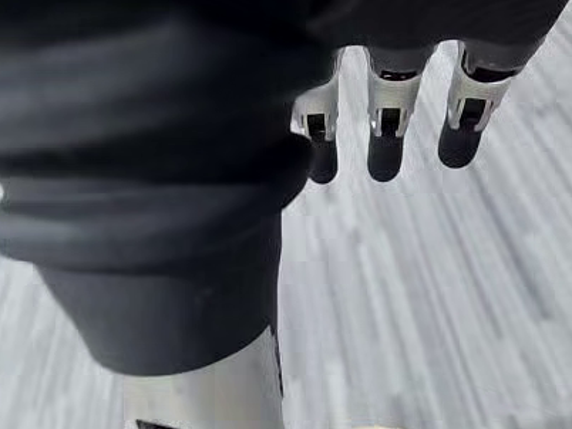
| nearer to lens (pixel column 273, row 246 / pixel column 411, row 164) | pixel column 273, row 246 |
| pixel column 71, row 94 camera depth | 5 centimetres |
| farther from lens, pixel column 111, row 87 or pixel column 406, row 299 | pixel column 406, row 299 |
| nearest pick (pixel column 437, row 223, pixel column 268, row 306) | pixel column 268, row 306 |
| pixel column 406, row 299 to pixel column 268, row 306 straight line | 73 centimetres |
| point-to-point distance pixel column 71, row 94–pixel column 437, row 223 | 79 centimetres |
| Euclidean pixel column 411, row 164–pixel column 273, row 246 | 87 centimetres |
